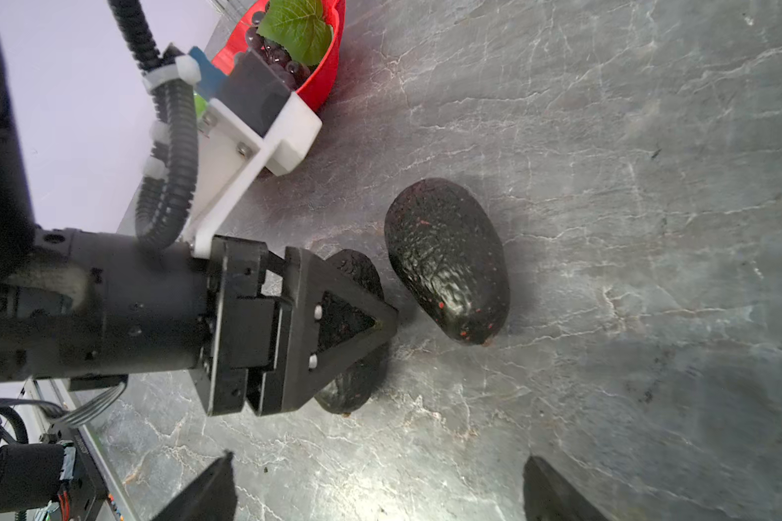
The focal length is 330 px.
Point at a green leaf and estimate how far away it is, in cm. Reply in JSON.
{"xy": [295, 26], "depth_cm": 33.7}
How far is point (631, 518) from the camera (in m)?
0.135
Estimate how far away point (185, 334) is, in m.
0.138
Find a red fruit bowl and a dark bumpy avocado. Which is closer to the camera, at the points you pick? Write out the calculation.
Red fruit bowl: pixel (314, 89), depth ≈ 30.1 cm
Dark bumpy avocado: pixel (447, 254), depth ≈ 15.8 cm
Comparison: 15.8 < 30.1
Answer: dark bumpy avocado
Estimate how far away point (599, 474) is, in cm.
14.4
